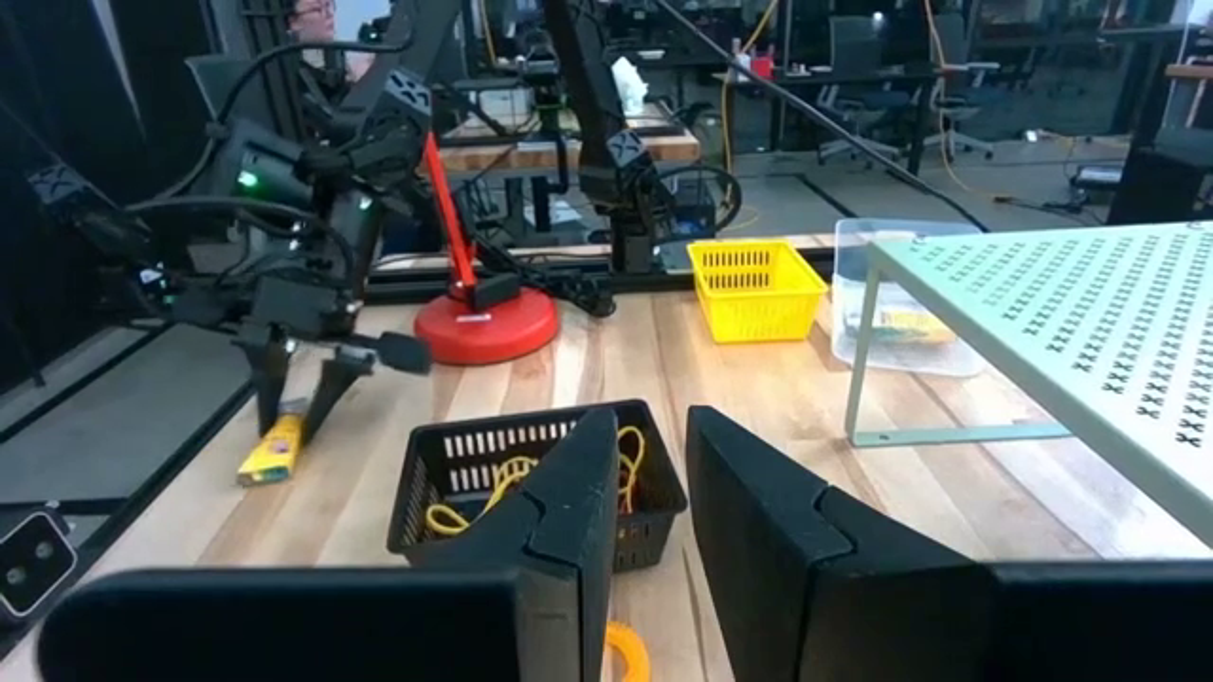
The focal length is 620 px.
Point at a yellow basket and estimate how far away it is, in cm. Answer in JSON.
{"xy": [743, 275], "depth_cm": 69.9}
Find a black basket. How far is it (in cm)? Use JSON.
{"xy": [457, 448], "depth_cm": 40.4}
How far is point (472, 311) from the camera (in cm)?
62.2
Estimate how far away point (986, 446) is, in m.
0.442
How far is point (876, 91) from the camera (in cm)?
367.7
